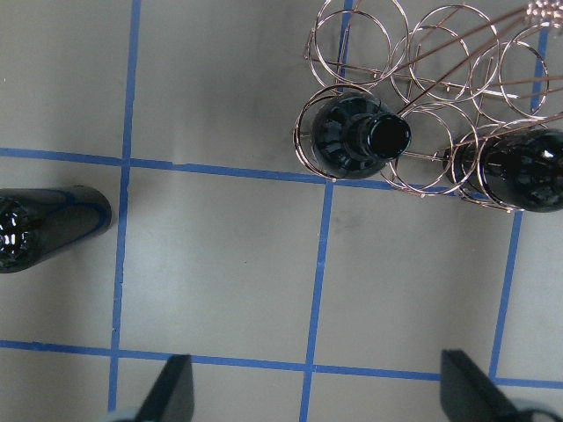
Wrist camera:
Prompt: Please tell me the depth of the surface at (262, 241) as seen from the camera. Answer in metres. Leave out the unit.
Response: 0.497

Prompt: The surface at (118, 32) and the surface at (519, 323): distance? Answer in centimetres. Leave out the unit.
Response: 60.6

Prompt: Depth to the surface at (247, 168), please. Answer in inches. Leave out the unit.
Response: 19.2

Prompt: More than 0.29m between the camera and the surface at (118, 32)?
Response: yes

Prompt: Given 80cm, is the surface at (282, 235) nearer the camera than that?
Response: yes

